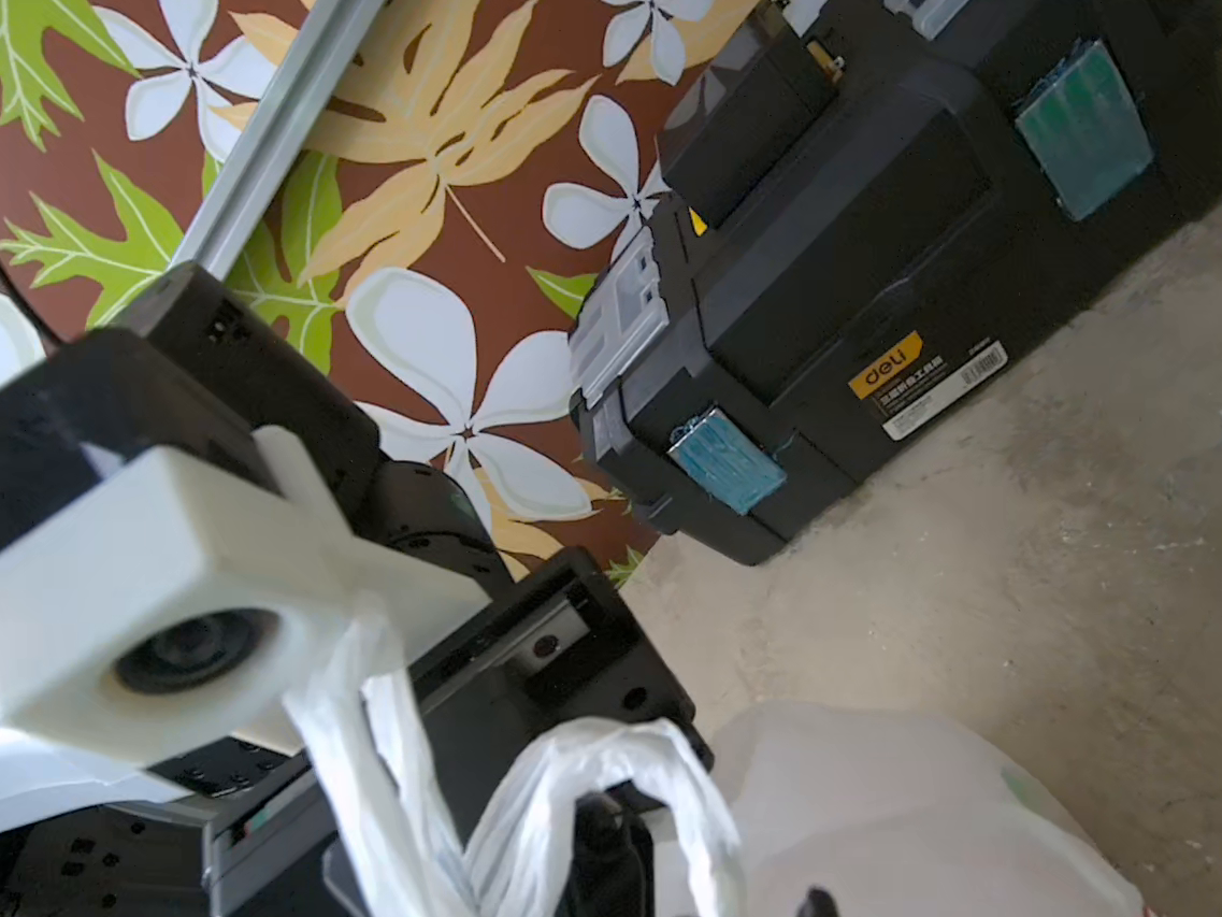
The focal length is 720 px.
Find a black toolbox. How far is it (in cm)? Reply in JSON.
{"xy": [1022, 135], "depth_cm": 36.5}
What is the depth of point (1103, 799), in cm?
33.6
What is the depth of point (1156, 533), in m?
0.368
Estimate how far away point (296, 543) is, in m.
0.103
